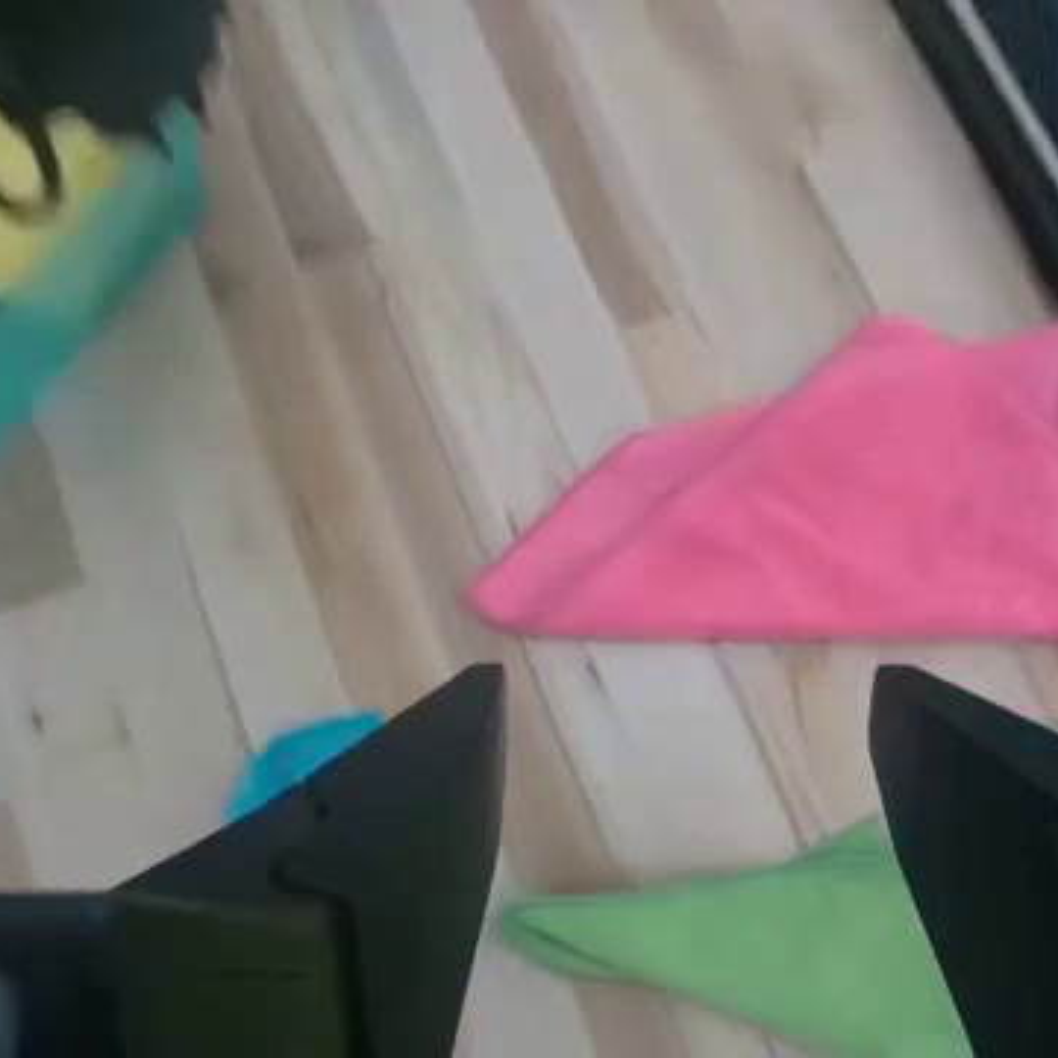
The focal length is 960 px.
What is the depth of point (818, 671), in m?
0.432
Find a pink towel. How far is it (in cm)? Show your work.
Location: (944, 498)
Edges: (859, 330), (859, 636)
Size in the image = 636 - 330 = 306 px
Real size ≈ 15.3 cm
Depth = focal length · real size / size in the image = 960 · 15.3 / 306 = 48.0 cm
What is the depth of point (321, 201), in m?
0.468
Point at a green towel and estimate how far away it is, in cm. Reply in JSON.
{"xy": [789, 941], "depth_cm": 38.7}
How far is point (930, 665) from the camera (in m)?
0.438
